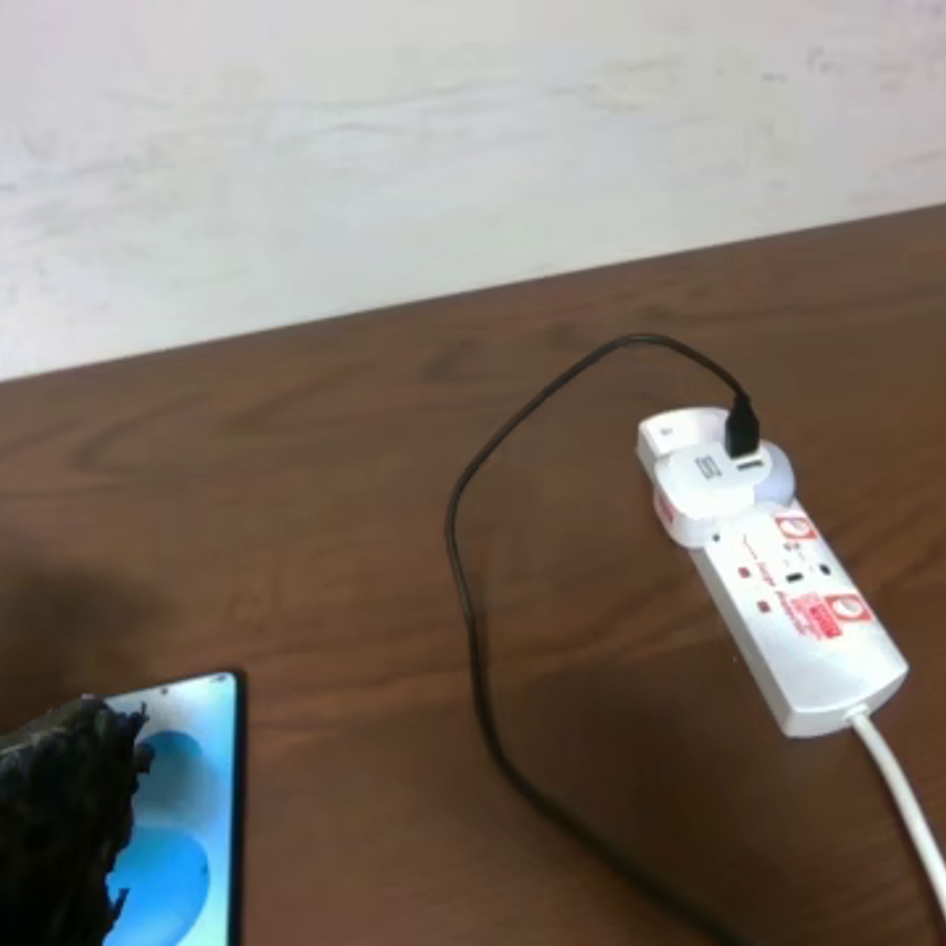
Question: Q: fingertip offset to the phone @ x=180, y=863 in gripper frame? Report lengths in cm.
Answer: 15.3 cm to the left; 23.3 cm down; 18.7 cm forward

